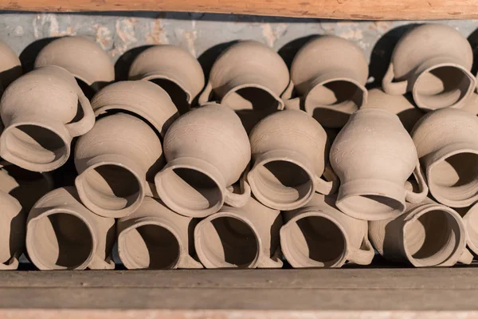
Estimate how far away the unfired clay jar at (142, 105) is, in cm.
133.3
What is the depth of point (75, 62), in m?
1.428
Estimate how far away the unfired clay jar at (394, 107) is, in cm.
142.9
